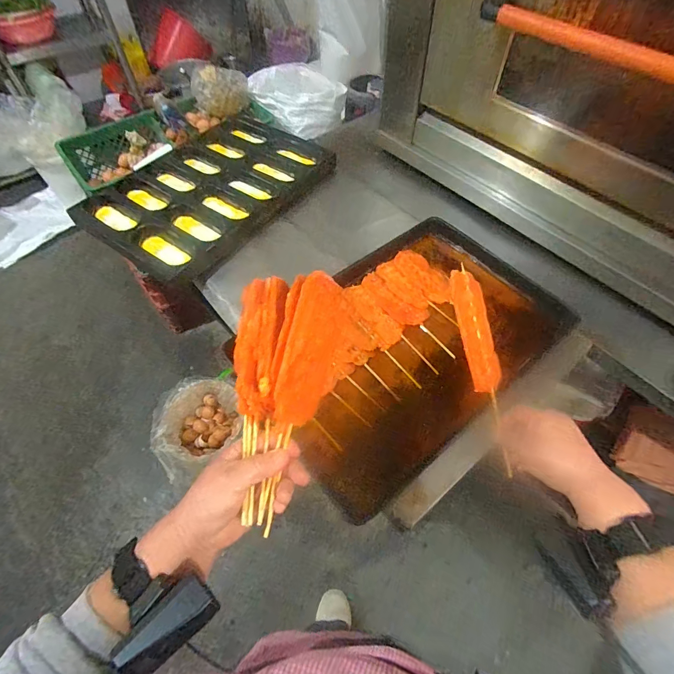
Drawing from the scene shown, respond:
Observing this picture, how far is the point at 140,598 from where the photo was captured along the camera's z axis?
29.4cm

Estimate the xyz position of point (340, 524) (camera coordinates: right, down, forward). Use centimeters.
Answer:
(1.1, 62.9, 124.3)

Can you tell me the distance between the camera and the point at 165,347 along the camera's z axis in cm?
172.2

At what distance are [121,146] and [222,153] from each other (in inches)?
21.46

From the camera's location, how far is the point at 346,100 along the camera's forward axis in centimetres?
153.9

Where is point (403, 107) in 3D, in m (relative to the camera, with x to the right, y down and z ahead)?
(0.188, -0.644, 1.042)

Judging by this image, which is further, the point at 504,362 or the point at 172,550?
the point at 504,362

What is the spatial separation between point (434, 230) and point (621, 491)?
2.236 ft

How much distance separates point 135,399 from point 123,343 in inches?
10.60

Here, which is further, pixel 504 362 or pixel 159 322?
pixel 159 322

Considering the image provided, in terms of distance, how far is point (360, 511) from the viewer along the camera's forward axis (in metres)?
0.58

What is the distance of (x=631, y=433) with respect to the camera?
115.7 centimetres

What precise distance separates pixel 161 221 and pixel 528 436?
956mm

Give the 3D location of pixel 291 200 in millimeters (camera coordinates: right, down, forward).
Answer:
(-123, -372, 1011)

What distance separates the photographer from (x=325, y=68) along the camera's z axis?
2.12 meters

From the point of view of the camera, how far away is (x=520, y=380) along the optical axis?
2.528 feet

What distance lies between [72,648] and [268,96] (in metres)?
1.57

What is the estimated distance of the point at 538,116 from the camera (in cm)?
84.8

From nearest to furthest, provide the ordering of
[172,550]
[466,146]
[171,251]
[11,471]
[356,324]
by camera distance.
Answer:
[172,550] → [356,324] → [171,251] → [466,146] → [11,471]

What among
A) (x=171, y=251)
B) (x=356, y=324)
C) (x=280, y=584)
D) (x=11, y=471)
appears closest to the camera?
(x=356, y=324)

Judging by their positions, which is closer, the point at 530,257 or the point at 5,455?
the point at 530,257

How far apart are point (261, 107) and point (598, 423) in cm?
161.2

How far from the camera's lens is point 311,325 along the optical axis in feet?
1.31
